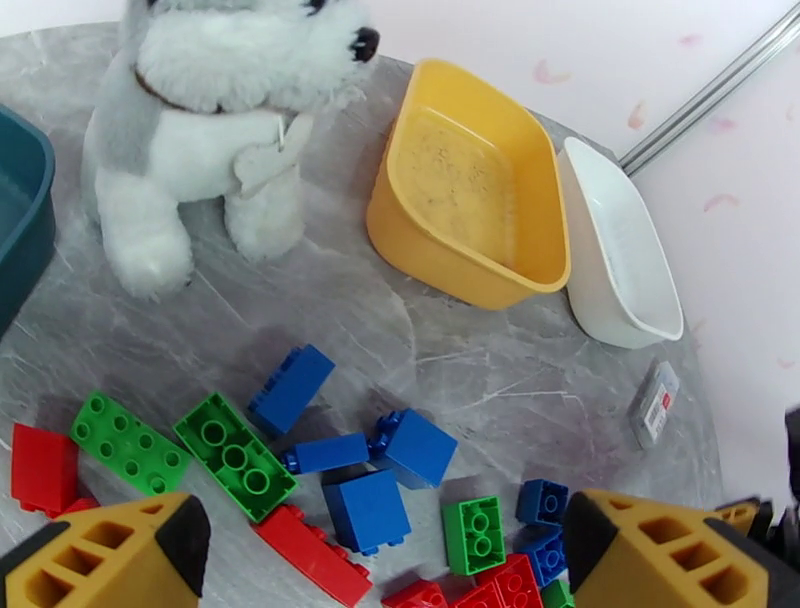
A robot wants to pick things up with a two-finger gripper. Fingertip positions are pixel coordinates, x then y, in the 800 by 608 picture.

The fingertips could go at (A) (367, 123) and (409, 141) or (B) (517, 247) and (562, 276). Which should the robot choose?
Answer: A

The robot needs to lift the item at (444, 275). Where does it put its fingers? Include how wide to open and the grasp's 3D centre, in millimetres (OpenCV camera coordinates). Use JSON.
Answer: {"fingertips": [[374, 121], [405, 136]], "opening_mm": 29, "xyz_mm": [2, -149, 317]}

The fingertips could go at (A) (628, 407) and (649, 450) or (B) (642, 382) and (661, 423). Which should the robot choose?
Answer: B

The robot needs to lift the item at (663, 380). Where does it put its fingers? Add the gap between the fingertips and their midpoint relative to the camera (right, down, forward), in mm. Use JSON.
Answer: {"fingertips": [[633, 386], [659, 442]], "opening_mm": 80, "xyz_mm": [286, 111, 385]}

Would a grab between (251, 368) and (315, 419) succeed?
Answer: Yes

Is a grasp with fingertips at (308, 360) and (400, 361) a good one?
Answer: No

